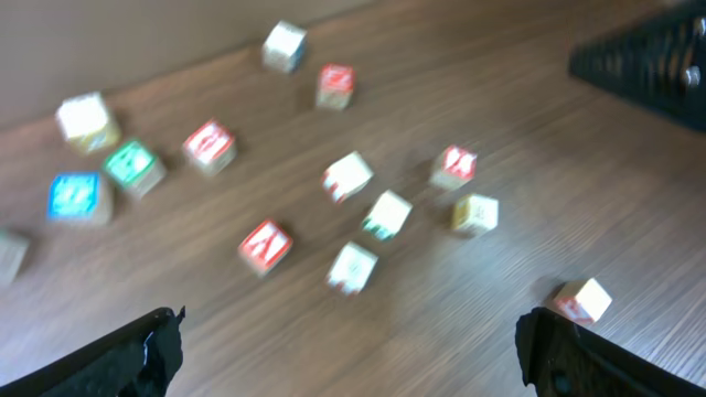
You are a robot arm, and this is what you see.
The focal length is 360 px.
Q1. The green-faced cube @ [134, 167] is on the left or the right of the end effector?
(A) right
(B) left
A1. (B)

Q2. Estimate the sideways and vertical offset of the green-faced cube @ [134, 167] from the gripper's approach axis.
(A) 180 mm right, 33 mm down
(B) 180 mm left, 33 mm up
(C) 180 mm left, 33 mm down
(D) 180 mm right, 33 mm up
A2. (C)

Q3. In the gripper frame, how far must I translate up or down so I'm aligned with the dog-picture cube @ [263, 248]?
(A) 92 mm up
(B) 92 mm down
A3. (B)

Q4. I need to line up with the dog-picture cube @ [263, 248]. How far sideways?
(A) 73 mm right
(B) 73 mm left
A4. (B)

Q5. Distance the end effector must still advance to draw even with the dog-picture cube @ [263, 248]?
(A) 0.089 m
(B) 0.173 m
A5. (B)

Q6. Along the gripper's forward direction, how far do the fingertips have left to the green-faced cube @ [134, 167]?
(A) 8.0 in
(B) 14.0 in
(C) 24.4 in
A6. (A)

